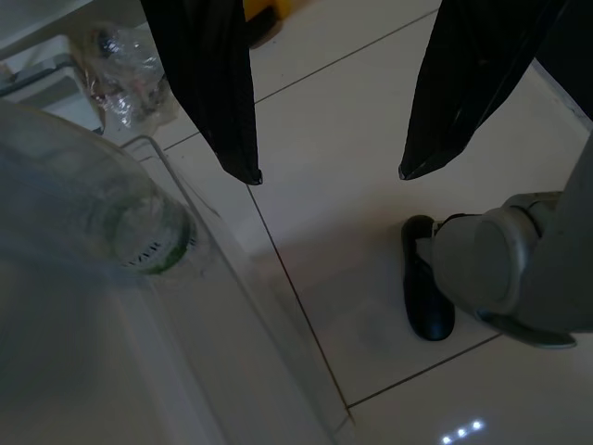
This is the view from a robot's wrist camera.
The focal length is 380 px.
The spot at pixel column 214, row 75 lies at roughly 72 mm from the camera.
Along the camera's viewing axis, the spot at pixel column 473, row 358 is 589 mm out.
Comparing the spot at pixel column 298, row 251 and the spot at pixel column 512, row 321, the more distant object is the spot at pixel column 298, row 251.
Looking through the camera, the spot at pixel column 296, row 201 is about 708 mm away.
The spot at pixel column 267, row 47 and the spot at pixel column 296, row 201 are 309 mm apart.
The estimated distance from the spot at pixel column 473, row 358 to the spot at pixel column 298, row 251 is 327 mm.
